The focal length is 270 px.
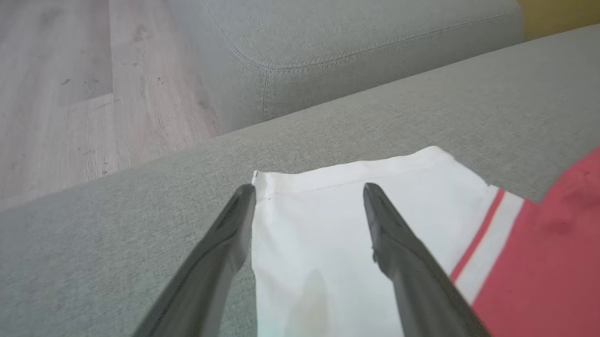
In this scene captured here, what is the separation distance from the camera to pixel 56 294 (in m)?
0.138

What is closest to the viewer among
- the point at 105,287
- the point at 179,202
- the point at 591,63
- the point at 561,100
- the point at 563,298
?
the point at 563,298

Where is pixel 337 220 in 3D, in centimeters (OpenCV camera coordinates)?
(2.1, 2.9, 15.0)

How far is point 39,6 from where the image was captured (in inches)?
50.58

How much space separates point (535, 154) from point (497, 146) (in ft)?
0.081

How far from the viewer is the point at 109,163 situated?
2.178ft

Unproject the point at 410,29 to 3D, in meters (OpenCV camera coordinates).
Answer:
(0.155, -0.197, 0.375)

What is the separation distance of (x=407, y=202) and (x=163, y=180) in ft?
0.534

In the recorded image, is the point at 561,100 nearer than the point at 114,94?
Yes

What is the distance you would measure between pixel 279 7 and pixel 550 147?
1.172 feet

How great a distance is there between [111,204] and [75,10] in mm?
1588

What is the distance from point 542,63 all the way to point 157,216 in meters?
0.376

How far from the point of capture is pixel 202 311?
0.061 meters

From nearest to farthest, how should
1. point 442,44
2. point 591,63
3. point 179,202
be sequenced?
point 179,202
point 591,63
point 442,44

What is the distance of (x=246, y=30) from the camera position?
37.2 centimetres

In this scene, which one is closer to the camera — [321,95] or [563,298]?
[563,298]

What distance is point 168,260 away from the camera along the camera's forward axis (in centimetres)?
14.5

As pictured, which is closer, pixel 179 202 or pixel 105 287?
pixel 105 287

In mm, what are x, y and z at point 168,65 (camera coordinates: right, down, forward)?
(-444, -349, 927)

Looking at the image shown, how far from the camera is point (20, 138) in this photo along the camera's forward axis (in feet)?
2.392

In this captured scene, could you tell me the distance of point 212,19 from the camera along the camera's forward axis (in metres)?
0.421

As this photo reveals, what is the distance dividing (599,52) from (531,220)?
0.986 ft

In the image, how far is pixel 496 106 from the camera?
21.5 centimetres
